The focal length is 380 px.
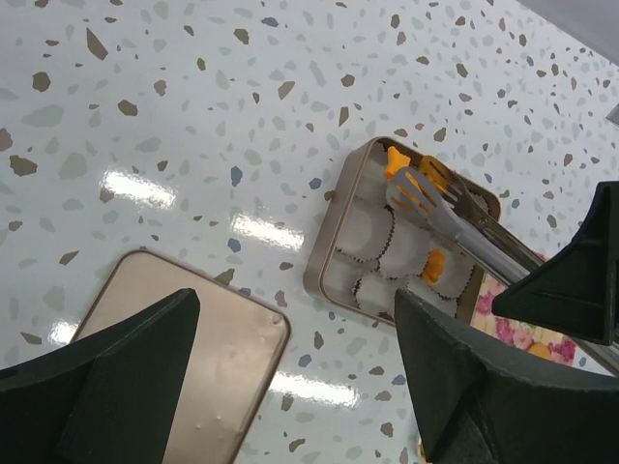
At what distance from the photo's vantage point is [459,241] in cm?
30.7

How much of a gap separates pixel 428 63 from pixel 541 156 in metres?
0.22

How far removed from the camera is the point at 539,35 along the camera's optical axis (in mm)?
562

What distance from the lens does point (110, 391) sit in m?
0.08

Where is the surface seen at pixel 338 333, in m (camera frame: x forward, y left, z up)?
(0.424, -0.025, -0.110)

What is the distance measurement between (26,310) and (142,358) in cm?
31.6

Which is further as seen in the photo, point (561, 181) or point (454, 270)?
point (561, 181)

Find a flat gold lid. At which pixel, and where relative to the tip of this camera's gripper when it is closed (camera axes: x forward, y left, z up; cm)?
(227, 348), offset (23.4, 8.1, -9.1)

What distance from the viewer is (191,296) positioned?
0.14 meters

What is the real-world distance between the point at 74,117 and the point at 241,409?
1.079 feet

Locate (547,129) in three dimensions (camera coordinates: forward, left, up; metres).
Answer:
(0.553, -0.344, 0.157)

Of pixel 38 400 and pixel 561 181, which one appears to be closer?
pixel 38 400

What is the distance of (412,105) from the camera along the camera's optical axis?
47.9 centimetres

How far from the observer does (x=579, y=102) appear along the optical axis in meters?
0.58

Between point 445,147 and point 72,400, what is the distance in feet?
1.62

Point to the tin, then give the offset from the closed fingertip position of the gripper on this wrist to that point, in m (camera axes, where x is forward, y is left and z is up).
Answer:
(328, 242), offset (0.240, -0.021, 0.017)

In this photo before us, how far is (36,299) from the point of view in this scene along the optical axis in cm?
33.4

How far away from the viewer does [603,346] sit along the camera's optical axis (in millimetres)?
245

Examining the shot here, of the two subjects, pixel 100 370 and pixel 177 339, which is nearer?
pixel 100 370
